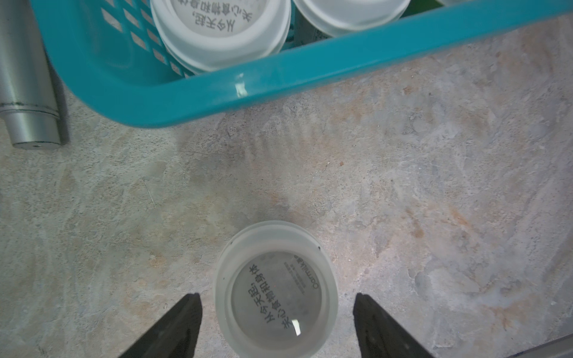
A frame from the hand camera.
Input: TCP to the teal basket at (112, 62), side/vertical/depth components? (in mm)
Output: left: 69 mm, up: 93 mm, forward: 33 mm
